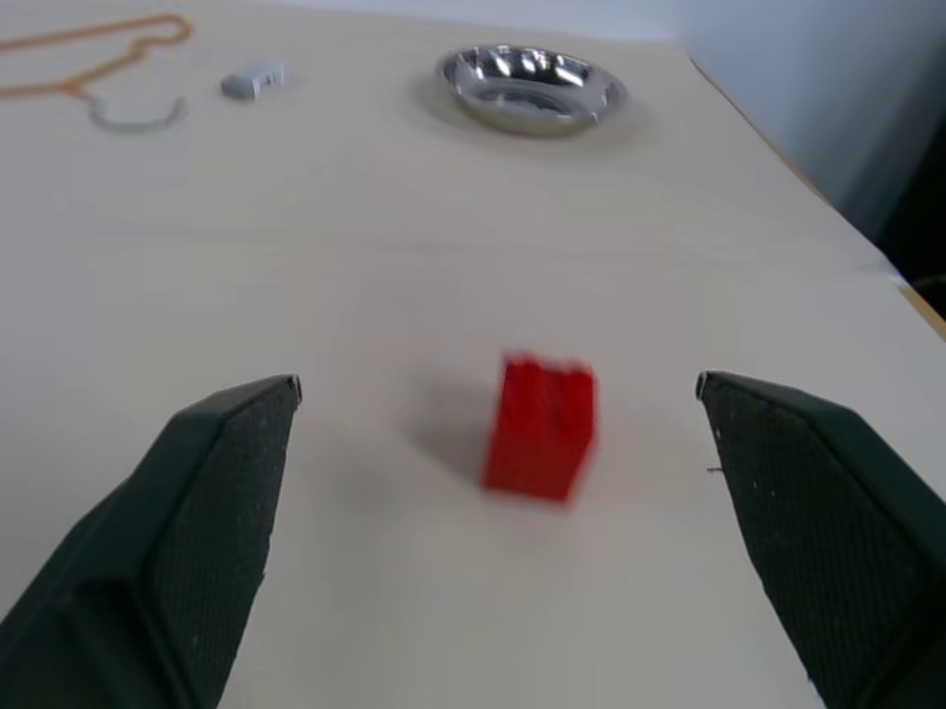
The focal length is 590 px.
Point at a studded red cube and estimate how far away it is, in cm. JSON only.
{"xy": [541, 426], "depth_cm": 18.2}
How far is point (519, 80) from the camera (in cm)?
50.5
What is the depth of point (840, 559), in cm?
6.7
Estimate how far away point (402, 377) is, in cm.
24.1
